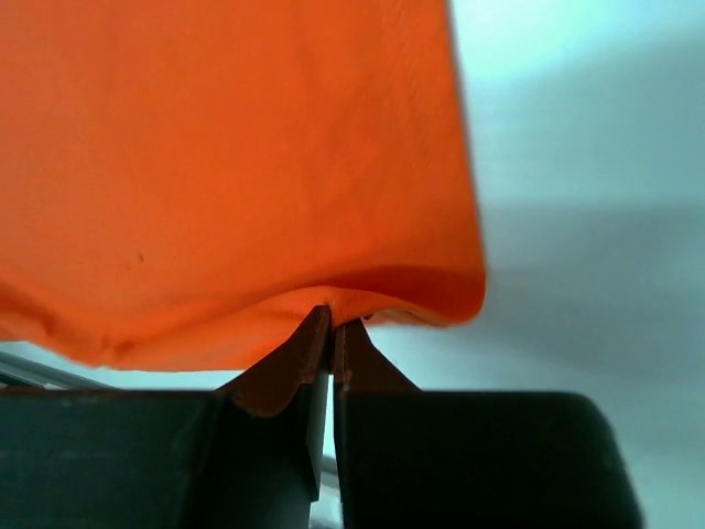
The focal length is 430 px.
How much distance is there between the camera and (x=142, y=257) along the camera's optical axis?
0.855 ft

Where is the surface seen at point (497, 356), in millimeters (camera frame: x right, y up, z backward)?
(61, -36, -181)

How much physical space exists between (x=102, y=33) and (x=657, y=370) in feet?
0.84

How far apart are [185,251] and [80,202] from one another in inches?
3.29

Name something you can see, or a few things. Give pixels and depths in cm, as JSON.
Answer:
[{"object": "orange t-shirt", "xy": [220, 143], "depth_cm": 18.2}]

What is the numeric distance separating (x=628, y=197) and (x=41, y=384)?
584mm

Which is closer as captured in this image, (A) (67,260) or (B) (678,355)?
(B) (678,355)

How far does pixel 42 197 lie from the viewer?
0.27 metres

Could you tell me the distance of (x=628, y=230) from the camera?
132 mm

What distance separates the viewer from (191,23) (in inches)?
6.27

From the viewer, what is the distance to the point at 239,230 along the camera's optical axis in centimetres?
20.6

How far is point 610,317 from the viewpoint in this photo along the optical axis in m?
0.15

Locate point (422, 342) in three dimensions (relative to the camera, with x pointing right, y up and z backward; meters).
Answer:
(0.032, -0.032, -0.196)

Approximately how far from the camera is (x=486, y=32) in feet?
0.40

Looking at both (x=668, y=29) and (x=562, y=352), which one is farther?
(x=562, y=352)

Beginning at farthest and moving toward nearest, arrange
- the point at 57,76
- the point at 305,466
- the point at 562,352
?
the point at 57,76 > the point at 562,352 > the point at 305,466

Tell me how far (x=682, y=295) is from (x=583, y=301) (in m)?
0.03

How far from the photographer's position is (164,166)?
206 millimetres
